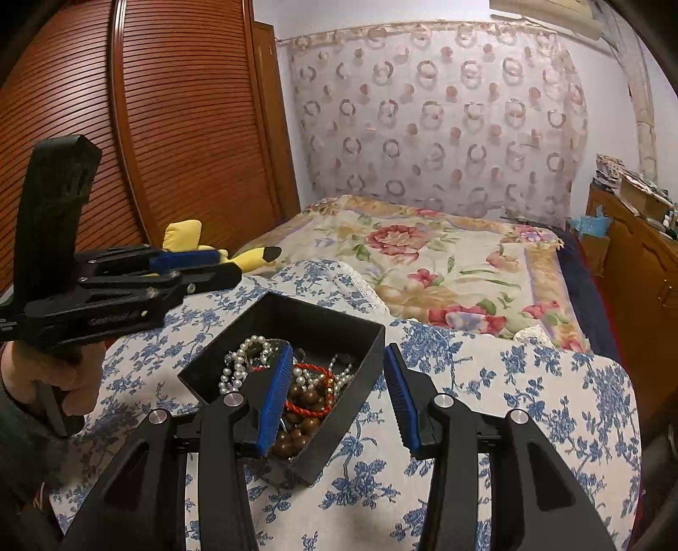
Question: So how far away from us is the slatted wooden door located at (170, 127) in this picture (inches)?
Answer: 26.5 in

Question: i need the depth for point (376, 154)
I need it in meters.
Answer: 1.839 m

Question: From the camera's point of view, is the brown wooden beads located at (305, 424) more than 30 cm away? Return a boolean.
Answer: false

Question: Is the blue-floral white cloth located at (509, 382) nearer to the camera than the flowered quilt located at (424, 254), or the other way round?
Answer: the blue-floral white cloth

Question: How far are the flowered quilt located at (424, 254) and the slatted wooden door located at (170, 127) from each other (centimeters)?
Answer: 107.2 cm

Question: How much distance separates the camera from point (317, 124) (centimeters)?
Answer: 187.2 cm

